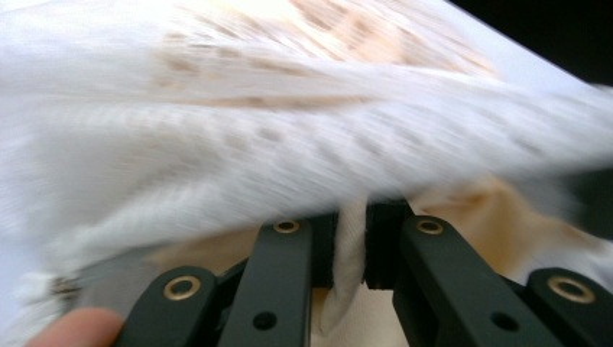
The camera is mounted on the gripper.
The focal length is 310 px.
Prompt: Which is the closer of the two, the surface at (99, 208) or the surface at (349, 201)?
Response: the surface at (349, 201)

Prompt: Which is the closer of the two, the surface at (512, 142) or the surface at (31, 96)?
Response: the surface at (512, 142)

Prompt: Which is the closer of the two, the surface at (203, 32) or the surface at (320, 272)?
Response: the surface at (320, 272)

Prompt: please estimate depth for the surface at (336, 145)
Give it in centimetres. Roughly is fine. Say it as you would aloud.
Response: nine centimetres

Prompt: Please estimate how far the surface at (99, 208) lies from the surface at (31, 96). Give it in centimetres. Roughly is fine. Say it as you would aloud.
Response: nine centimetres

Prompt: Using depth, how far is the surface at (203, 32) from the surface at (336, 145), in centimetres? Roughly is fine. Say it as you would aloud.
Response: fourteen centimetres

